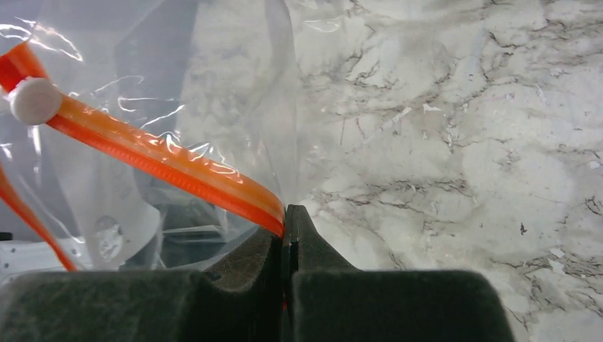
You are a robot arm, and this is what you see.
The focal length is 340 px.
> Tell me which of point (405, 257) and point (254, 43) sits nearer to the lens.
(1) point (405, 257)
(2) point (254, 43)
1
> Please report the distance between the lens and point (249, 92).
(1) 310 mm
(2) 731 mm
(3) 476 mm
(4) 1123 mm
3
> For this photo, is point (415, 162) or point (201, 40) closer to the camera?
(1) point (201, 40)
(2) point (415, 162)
2
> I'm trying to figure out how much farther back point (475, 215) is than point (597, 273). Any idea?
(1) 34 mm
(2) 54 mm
2
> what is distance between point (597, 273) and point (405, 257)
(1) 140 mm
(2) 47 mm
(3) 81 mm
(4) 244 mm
1
